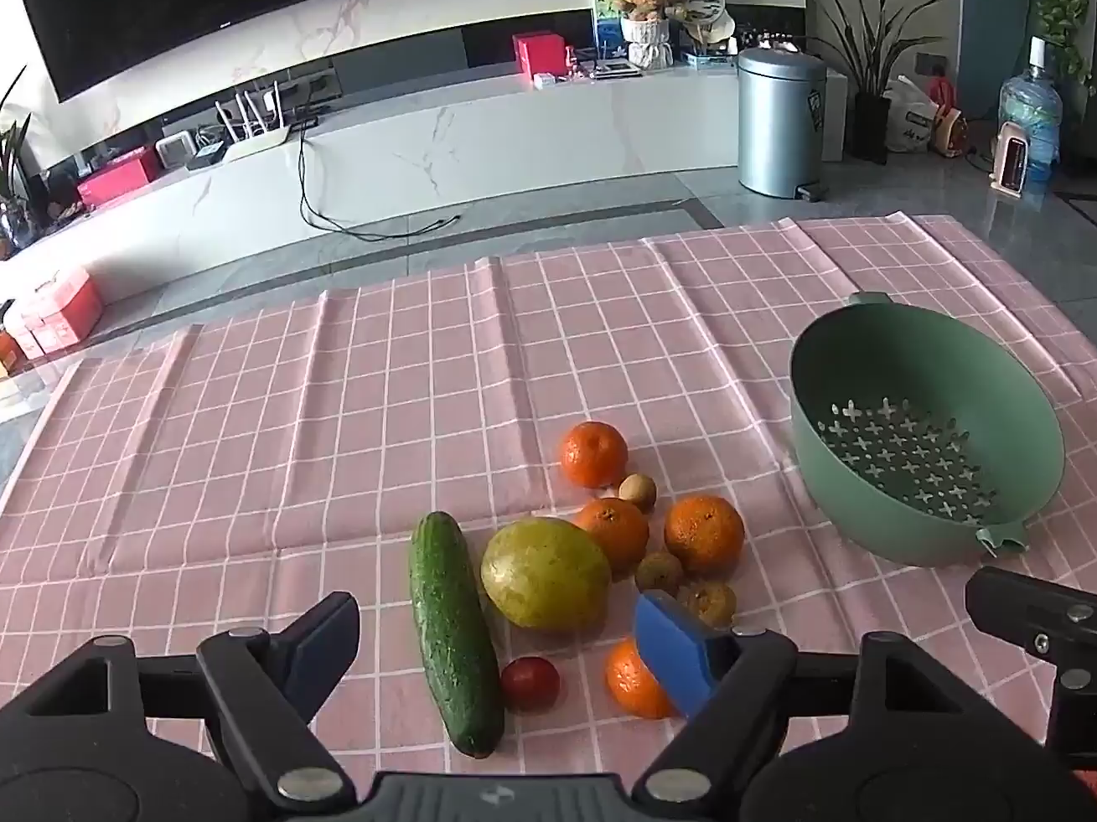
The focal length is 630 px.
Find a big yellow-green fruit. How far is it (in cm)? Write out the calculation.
Pixel: (545, 573)
Opposite edges: (481, 567), (610, 580)
Size in the image = √((610 − 481)² + (580 − 567)²) = 130 px
Physical size ≈ 6.7 cm
Distance from the camera = focal length × physical size / size in the image = 630 × 6.7 / 130 = 32.5 cm
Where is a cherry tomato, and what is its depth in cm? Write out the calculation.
Pixel: (532, 683)
Opposite edges: (500, 684), (560, 684)
Size in the image = 560 − 500 = 60 px
Physical size ≈ 3.1 cm
Distance from the camera = focal length × physical size / size in the image = 630 × 3.1 / 60 = 32.5 cm
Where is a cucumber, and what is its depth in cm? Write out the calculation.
Pixel: (448, 614)
Opposite edges: (419, 644), (487, 627)
Size in the image = √((487 − 419)² + (644 − 627)²) = 70 px
Physical size ≈ 3.6 cm
Distance from the camera = focal length × physical size / size in the image = 630 × 3.6 / 70 = 32.4 cm
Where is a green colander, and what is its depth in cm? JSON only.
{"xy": [928, 441], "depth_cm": 38.0}
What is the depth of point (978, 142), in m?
1.674
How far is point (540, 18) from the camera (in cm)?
154.6
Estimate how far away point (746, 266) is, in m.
0.561
